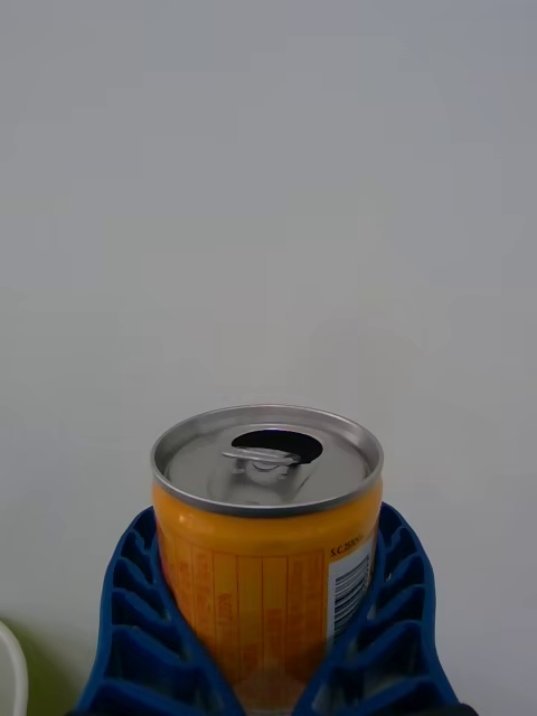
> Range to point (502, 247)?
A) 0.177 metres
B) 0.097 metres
A
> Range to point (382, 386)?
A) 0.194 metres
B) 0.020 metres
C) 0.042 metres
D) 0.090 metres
A
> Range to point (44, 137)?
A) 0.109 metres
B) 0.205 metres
B
